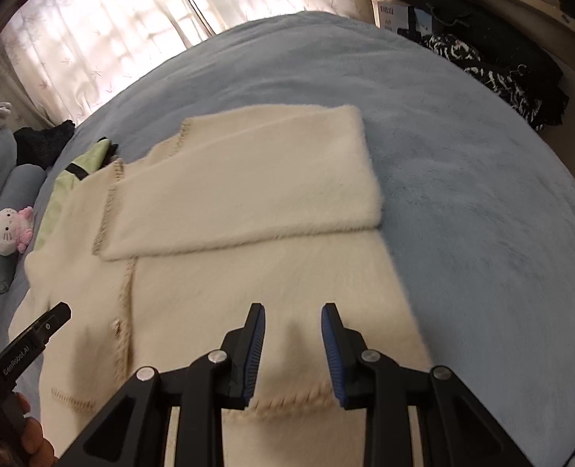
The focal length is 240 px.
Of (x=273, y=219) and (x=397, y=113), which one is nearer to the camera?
(x=273, y=219)

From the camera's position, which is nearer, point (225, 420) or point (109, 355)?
point (225, 420)

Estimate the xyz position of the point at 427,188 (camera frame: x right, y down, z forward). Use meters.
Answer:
(0.136, -0.045, 0.205)

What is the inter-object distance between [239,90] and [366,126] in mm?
277

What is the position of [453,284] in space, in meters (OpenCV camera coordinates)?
(0.129, 0.038, 0.154)

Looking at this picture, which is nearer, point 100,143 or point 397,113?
point 397,113

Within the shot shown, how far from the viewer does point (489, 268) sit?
149mm

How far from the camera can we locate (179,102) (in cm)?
46.9

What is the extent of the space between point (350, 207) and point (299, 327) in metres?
0.110

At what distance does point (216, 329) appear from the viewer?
18.0 centimetres

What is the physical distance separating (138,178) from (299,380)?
1.171ft

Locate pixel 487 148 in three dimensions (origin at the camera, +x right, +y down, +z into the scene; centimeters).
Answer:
(24.6, -11.1, 21.0)

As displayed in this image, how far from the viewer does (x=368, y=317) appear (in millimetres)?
158

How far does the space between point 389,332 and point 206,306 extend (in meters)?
0.149

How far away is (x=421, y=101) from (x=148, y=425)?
412mm

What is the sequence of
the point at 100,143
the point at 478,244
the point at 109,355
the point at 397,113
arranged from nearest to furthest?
the point at 478,244
the point at 109,355
the point at 397,113
the point at 100,143

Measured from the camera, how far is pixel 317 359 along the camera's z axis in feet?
0.489

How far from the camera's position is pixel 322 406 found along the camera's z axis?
128 millimetres

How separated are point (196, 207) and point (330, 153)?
6.22 inches

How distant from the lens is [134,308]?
0.211 meters

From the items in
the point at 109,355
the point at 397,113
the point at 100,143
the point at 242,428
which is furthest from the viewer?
the point at 100,143

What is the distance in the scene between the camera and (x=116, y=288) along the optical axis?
23.1cm

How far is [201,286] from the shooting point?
0.206 meters
